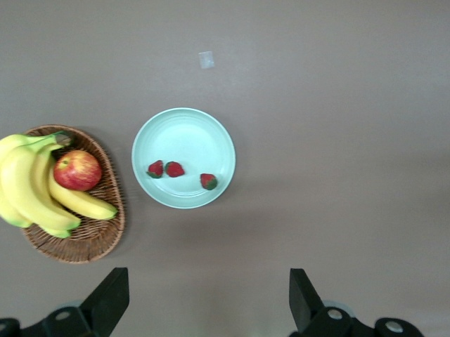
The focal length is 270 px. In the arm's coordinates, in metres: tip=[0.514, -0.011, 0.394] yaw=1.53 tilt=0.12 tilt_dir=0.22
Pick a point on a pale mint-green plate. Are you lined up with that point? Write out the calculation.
Pale mint-green plate: at (186, 136)
Spot straight below the gripper: (215, 162)
Offset right in the image ≈ -0.057 m
Offset up in the image ≈ 0.054 m
Image right, in the arm's axes = (cos(yaw), sin(yaw)) = (cos(1.53), sin(1.53)) = (0.041, 0.999)
Image up, in the arm's axes = (-sin(yaw), cos(yaw)) = (-0.999, 0.041)
Move = offset right · image right + offset up · image up = -0.057 · (0.041, 0.999) + 0.054 · (-0.999, 0.041) = (-0.056, -0.055) m
Goal = tip + move = (0.514, -0.011) + (-0.056, -0.055) = (0.458, -0.066) m
Distance to move = √((-0.056)² + (-0.055)²) = 0.078 m
Lined up (within 0.02 m)? 0.078 ≥ 0.02, so no
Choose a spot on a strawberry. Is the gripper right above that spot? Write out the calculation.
Strawberry: at (174, 170)
Spot straight below the gripper: (215, 162)
Offset right in the image ≈ -0.082 m
Offset up in the image ≈ -0.009 m
Image right, in the arm's axes = (cos(yaw), sin(yaw)) = (cos(1.53), sin(1.53)) = (0.041, 0.999)
Image up, in the arm's axes = (-sin(yaw), cos(yaw)) = (-0.999, 0.041)
Move = offset right · image right + offset up · image up = -0.082 · (0.041, 0.999) + (-0.009) · (-0.999, 0.041) = (0.006, -0.082) m
Goal = tip + move = (0.514, -0.011) + (0.006, -0.082) = (0.520, -0.093) m
Distance to move = √(0.006² + (-0.082)²) = 0.082 m
Lined up (within 0.02 m)? 0.082 ≥ 0.02, so no
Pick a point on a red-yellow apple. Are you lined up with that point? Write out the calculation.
Red-yellow apple: at (77, 171)
Spot straight below the gripper: (215, 162)
Offset right in the image ≈ -0.240 m
Offset up in the image ≈ 0.003 m
Image right, in the arm's axes = (cos(yaw), sin(yaw)) = (cos(1.53), sin(1.53)) = (0.041, 0.999)
Image up, in the arm's axes = (-sin(yaw), cos(yaw)) = (-0.999, 0.041)
Move = offset right · image right + offset up · image up = -0.240 · (0.041, 0.999) + 0.003 · (-0.999, 0.041) = (-0.013, -0.240) m
Goal = tip + move = (0.514, -0.011) + (-0.013, -0.240) = (0.501, -0.251) m
Distance to move = √((-0.013)² + (-0.240)²) = 0.240 m
Lined up (within 0.02 m)? 0.240 ≥ 0.02, so no
